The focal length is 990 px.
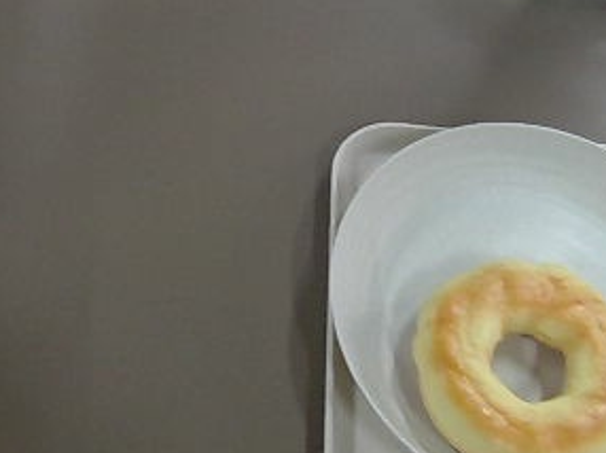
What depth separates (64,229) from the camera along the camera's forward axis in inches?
19.09

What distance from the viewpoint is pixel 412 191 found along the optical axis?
0.51 m

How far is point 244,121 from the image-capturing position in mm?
529

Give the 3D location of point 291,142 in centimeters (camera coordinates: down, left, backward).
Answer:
(-4.5, 0.6, -52.6)

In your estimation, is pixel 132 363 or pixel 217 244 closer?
pixel 132 363

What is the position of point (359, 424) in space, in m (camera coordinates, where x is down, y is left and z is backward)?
(0.091, -0.026, -0.450)

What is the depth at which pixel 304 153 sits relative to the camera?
523mm

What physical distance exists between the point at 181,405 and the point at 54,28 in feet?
0.75

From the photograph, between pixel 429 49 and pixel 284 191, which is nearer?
pixel 284 191

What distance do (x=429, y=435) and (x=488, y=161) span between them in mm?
156

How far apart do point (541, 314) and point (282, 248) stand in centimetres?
13.0

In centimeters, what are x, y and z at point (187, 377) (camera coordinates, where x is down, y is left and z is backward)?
(6.9, 5.3, -45.4)

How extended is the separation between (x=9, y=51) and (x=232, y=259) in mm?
171

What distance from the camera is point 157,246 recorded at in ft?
1.59

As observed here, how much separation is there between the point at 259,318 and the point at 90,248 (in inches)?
3.51

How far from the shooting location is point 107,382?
0.45 m

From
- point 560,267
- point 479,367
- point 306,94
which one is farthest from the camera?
point 306,94

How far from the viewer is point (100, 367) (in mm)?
453

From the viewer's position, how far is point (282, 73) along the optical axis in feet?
1.80

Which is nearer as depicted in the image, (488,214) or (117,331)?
(117,331)

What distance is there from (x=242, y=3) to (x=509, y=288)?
0.762 ft

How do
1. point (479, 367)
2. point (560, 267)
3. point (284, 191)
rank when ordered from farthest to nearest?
point (284, 191) > point (560, 267) > point (479, 367)

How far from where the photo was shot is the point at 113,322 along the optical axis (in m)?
0.46
